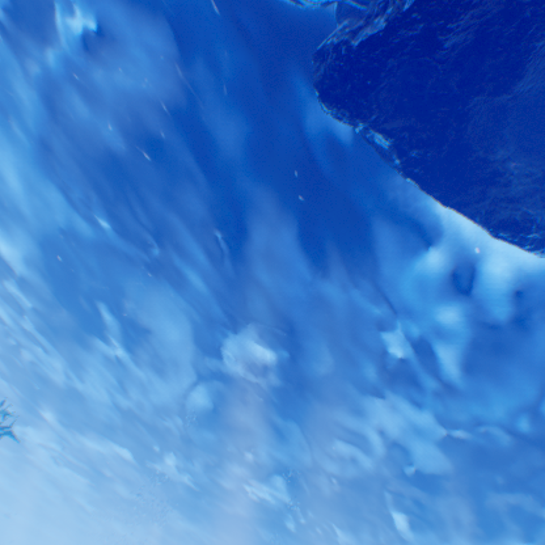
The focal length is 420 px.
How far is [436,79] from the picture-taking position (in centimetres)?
629

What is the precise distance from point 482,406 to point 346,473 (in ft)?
21.6

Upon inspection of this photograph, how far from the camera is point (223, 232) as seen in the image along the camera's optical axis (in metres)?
11.0

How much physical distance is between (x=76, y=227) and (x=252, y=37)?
7929 mm

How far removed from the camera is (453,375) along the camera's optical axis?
10981mm

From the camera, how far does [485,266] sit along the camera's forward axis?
29.8ft

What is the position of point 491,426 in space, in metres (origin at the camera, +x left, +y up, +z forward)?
(-6.08, -4.34, 11.52)

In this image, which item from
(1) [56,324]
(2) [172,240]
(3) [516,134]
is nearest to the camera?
(3) [516,134]

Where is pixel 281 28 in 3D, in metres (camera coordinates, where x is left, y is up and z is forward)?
(-0.12, 4.25, 8.00)

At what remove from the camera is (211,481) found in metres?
20.5

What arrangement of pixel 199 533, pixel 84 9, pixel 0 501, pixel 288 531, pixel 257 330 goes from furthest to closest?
pixel 0 501
pixel 199 533
pixel 288 531
pixel 257 330
pixel 84 9

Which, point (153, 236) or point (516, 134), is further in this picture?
point (153, 236)

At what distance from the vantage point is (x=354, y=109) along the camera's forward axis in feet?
22.0

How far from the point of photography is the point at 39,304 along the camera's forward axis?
53.7 feet

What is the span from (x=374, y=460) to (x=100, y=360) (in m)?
11.7

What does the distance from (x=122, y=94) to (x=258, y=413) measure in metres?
11.1

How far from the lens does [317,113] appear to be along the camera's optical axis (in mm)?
8570

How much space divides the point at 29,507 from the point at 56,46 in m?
49.3

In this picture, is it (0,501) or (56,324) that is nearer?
(56,324)

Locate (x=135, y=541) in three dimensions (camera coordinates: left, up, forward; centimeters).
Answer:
(1206, -2370, 3380)

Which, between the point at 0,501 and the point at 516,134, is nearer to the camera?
the point at 516,134

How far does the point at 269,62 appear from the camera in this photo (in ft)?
27.5

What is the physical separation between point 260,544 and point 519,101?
2541 cm
